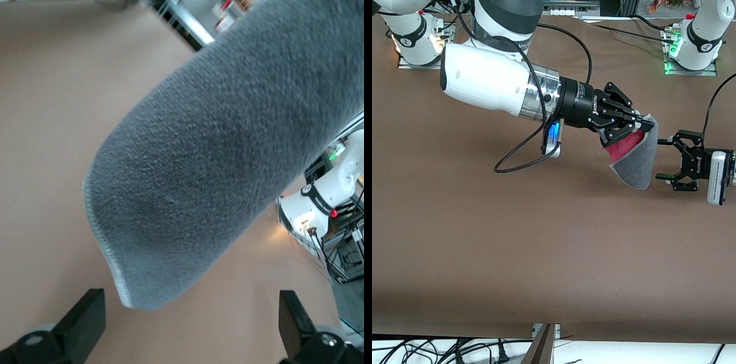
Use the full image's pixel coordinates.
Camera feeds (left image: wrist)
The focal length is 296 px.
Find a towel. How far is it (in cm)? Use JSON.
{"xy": [225, 151], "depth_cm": 15.2}
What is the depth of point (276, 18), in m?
0.147
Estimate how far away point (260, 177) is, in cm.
15.7
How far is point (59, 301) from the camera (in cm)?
36.7
